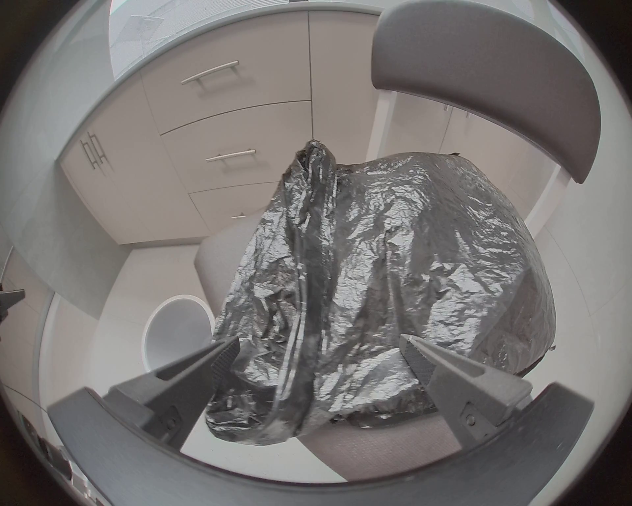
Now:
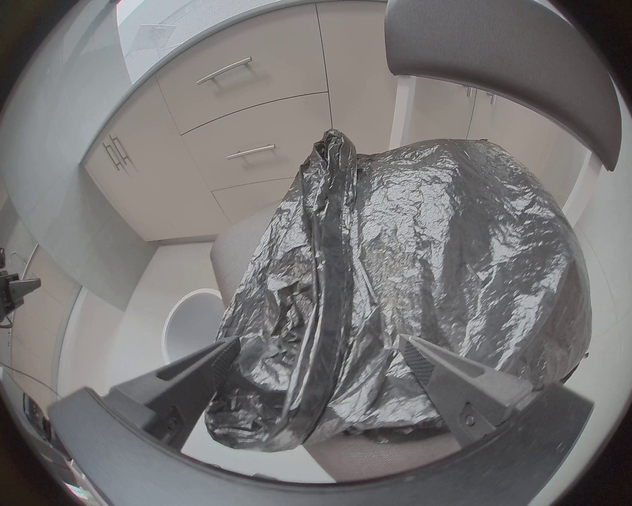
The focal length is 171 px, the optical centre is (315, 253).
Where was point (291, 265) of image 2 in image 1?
[275, 274]
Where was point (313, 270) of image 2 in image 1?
[295, 280]
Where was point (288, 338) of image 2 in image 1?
[276, 339]
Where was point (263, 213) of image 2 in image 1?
[247, 222]
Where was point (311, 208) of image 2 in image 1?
[293, 219]
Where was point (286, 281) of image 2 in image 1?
[271, 289]
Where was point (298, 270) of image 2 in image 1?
[282, 278]
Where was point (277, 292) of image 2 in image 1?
[264, 299]
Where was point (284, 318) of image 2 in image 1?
[271, 322]
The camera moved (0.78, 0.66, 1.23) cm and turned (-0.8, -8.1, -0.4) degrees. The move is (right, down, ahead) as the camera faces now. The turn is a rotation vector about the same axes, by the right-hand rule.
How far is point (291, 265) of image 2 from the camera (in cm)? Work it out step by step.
Match in image 1: (275, 274)
Lens distortion: small
Without the rotation = (275, 274) rotated by (0.8, 8.1, 0.4) degrees = (300, 271)
Disparity in x = 300 - 291 = 9 px, too small to triangulate
Estimated depth ≈ 12.4 cm
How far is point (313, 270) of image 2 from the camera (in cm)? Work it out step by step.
Match in image 1: (295, 280)
Lens distortion: small
Without the rotation = (295, 280) rotated by (0.8, 8.1, 0.4) degrees = (319, 277)
Disparity in y = 277 - 270 = 7 px, too small to triangulate
Estimated depth ≈ 11.7 cm
